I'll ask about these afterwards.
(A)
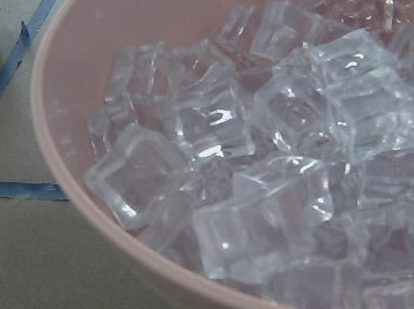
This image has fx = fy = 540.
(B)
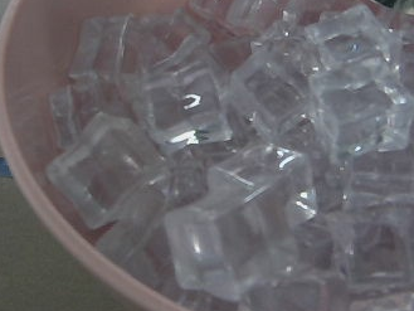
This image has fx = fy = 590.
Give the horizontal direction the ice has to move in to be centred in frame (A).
right
